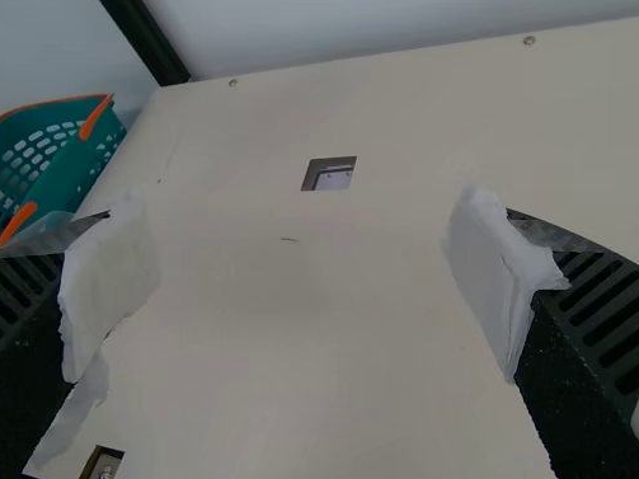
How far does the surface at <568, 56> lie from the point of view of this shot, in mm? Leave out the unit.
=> 565
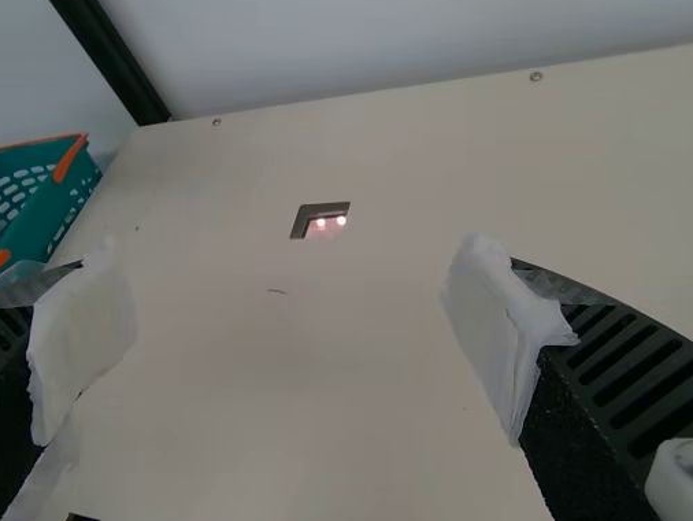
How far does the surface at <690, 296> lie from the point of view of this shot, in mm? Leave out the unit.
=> 421
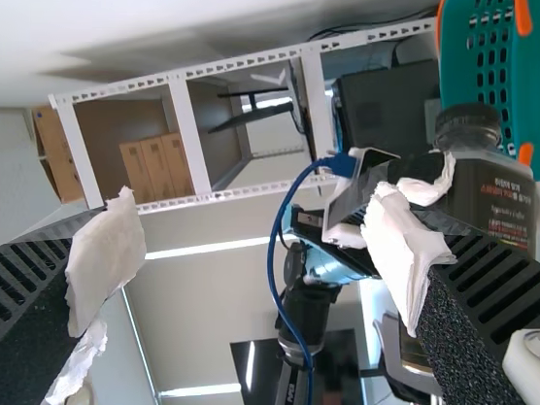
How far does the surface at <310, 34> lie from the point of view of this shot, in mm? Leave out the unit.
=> 1340
